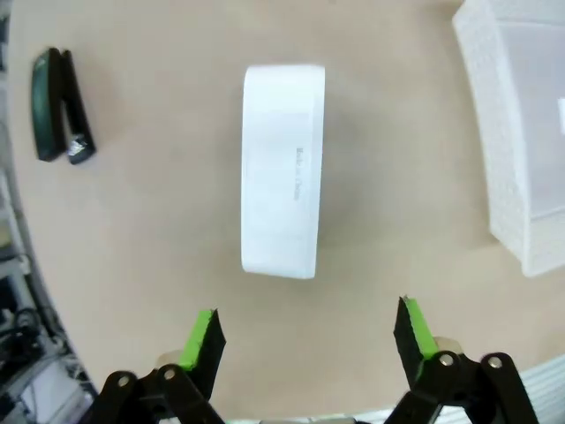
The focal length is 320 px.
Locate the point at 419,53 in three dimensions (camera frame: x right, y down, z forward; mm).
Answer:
(112, -133, 222)

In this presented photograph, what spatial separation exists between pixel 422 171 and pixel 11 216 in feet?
5.583

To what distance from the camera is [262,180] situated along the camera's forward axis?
0.614 feet

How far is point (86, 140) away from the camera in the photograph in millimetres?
256

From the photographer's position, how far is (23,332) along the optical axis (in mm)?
1124

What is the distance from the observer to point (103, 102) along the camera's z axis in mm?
254

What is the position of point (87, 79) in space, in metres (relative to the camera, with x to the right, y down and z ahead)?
(-0.188, -0.132, 0.250)

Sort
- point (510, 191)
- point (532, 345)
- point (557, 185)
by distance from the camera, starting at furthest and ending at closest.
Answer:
point (532, 345), point (557, 185), point (510, 191)

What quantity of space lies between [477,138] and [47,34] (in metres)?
0.444

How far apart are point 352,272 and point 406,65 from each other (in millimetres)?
179

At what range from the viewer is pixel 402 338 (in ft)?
0.399

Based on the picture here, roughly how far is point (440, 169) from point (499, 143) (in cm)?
5.7

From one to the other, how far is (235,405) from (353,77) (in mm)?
351

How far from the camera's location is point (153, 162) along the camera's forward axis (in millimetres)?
263

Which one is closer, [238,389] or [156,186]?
[156,186]

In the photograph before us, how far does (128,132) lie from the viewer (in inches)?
10.17

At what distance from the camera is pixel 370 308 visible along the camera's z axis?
0.275 metres

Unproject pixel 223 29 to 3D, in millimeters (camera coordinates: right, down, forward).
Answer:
(-49, -155, 232)

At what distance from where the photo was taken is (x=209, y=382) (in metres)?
0.110

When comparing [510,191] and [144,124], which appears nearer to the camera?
[510,191]

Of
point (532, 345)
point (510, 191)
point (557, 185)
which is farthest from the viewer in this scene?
point (532, 345)

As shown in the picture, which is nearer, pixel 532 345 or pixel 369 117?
pixel 369 117

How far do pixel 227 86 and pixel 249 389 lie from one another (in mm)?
300
